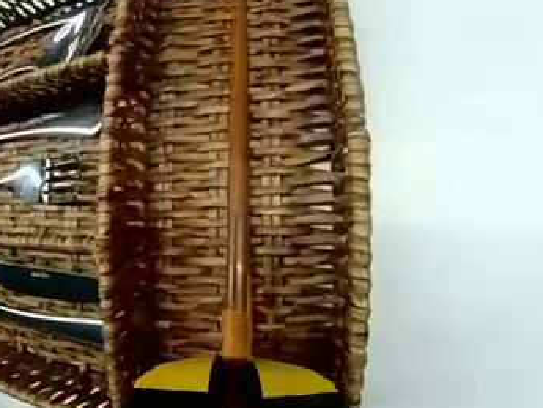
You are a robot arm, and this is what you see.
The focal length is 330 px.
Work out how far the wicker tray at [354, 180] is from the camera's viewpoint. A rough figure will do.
Depth: 4 inches.
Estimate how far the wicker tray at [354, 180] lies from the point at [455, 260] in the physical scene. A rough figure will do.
Around 4 inches, point to point.
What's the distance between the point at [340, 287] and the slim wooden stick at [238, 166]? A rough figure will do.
Close to 3 inches.
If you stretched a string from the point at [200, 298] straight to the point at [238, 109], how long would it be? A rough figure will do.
It comes to 4 inches.
